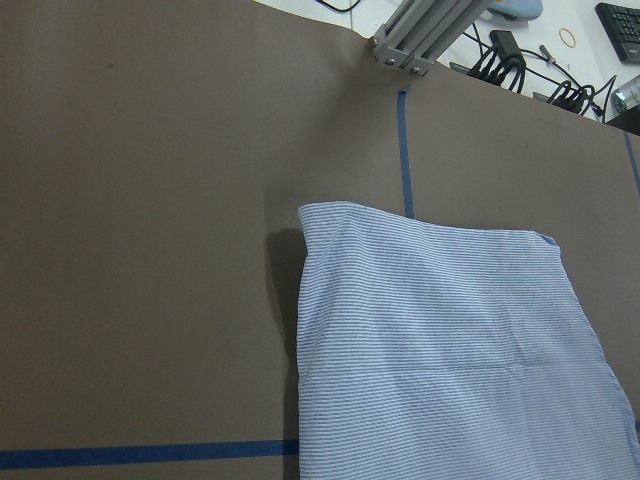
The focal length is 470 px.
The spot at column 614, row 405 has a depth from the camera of 46.3 centimetres.
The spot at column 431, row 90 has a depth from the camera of 51.9 centimetres.
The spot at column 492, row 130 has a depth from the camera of 54.2 centimetres.
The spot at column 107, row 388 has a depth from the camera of 29.4 centimetres.
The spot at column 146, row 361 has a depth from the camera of 30.9 centimetres.
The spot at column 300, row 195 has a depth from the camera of 40.3 centimetres.
